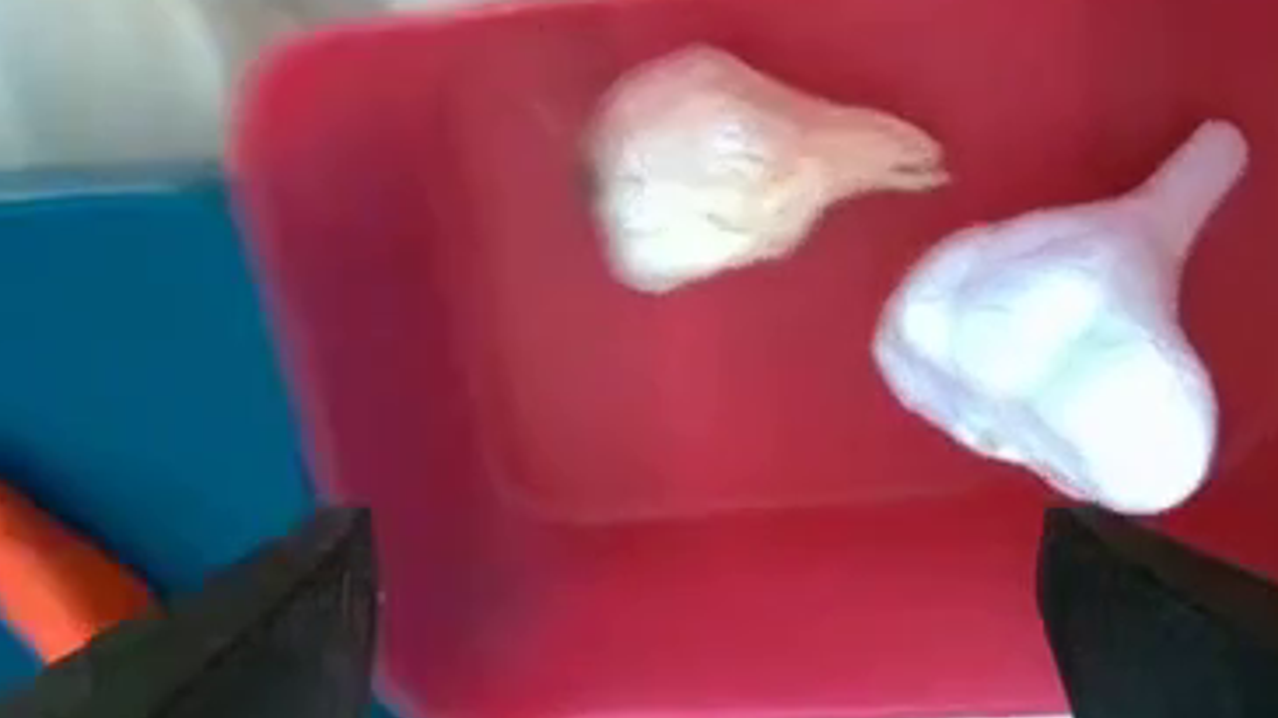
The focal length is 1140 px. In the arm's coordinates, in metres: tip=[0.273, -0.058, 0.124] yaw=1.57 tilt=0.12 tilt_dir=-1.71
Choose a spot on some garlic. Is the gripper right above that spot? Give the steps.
Garlic: pixel (730, 155)
Spot straight below the gripper: (737, 251)
Error right in the image ≈ -0.001 m
Error up in the image ≈ 0.026 m
Image right, in the arm's axes = (cos(yaw), sin(yaw)) = (cos(1.57), sin(1.57)) = (0.001, 1.000)
Image up, in the arm's axes = (-sin(yaw), cos(yaw)) = (-1.000, 0.001)
Move = error right × image right + error up × image up = -0.001 × (0.001, 1.000) + 0.026 × (-1.000, 0.001) = (-0.026, -0.001) m
Target = tip + move = (0.273, -0.058) + (-0.026, -0.001) = (0.247, -0.059) m
Distance to move = √((-0.026)² + (-0.001)²) = 0.026 m
Lined up (within 0.02 m)? 0.026 ≥ 0.02, so no
